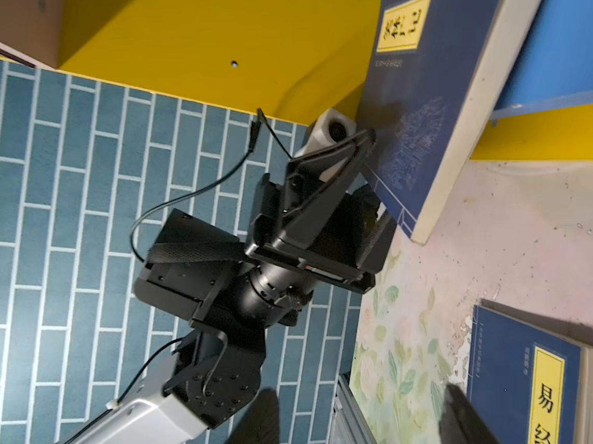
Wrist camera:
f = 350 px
Q1. Looking through the wrist camera, on which side of the gripper would you find the navy book @ x=536, y=373: left or right?
A1. Right.

Q2. Seen from the camera, would moving rightward make the gripper's sideways miss of the navy book @ x=536, y=373 worse?
A2. No.

Q3. With y pointing up, when moving the mouse from the topmost book @ x=460, y=10 to the navy book @ x=536, y=373, is the vertical offset positive or negative?
A3. Negative.

Q4. Sorting the topmost book @ x=460, y=10 and the navy book @ x=536, y=373 by pixel row counted from the top, largest first, which ends up first in the list: the topmost book @ x=460, y=10 or the navy book @ x=536, y=373?
A4. The navy book.

